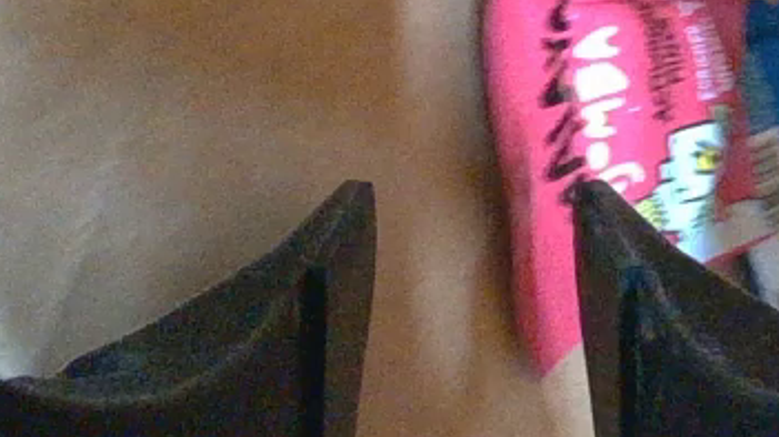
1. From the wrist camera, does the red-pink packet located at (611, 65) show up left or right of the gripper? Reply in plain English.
Measured against the claw, the red-pink packet located at (611, 65) lies right.
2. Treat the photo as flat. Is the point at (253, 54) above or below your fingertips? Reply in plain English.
The point at (253, 54) appears above the fingertips in the photo.
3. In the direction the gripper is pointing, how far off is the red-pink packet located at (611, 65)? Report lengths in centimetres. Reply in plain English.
To be level with the red-pink packet located at (611, 65), the gripper must still advance 5.9 cm.
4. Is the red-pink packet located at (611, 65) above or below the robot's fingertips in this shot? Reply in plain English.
The red-pink packet located at (611, 65) appears above the robot's fingertips in the shot.
